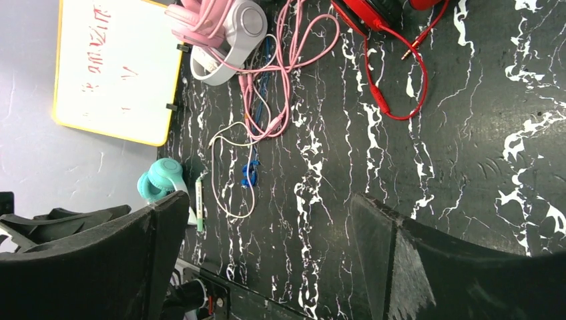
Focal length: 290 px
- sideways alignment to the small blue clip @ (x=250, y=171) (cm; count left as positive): 5.2
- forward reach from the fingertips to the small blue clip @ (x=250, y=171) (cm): 26.7
